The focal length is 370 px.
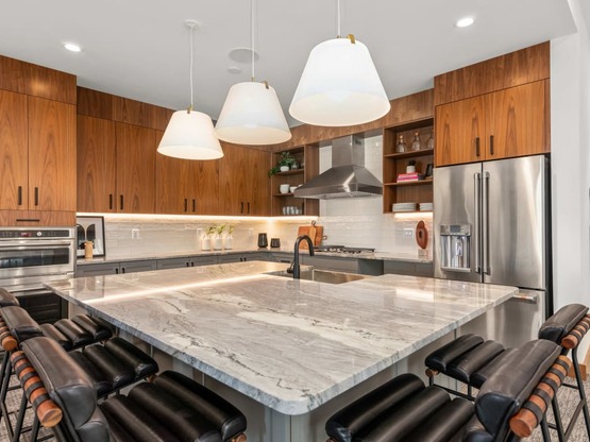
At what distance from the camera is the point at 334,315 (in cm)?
139

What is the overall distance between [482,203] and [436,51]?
4.49 ft

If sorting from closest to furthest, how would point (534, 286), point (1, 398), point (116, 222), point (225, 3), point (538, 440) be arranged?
point (1, 398) → point (538, 440) → point (225, 3) → point (534, 286) → point (116, 222)

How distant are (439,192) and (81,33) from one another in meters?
3.34

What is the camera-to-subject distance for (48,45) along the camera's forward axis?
9.81 ft

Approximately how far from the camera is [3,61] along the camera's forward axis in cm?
319

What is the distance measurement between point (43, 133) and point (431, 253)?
4.18m

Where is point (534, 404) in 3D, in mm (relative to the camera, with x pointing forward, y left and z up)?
(798, -514, -394)

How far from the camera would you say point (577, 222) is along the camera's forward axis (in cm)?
289

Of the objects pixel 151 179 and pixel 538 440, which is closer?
pixel 538 440

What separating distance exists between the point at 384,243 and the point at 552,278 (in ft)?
6.58

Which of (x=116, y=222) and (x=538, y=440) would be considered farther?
(x=116, y=222)

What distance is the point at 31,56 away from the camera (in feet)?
10.5

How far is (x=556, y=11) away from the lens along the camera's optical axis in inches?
101

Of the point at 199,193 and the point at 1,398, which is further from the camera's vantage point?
the point at 199,193

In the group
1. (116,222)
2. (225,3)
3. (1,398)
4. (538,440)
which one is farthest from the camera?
(116,222)

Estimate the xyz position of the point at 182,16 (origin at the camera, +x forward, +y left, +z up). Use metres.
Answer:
(2.59, 0.80, 1.44)

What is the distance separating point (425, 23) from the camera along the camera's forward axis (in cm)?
274

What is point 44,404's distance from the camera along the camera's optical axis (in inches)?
30.2

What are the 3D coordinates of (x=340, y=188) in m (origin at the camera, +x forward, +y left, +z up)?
(4.30, -0.53, 0.38)

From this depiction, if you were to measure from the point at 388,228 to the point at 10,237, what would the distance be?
13.1 feet

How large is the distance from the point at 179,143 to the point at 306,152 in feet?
10.9

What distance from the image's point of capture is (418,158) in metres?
4.41
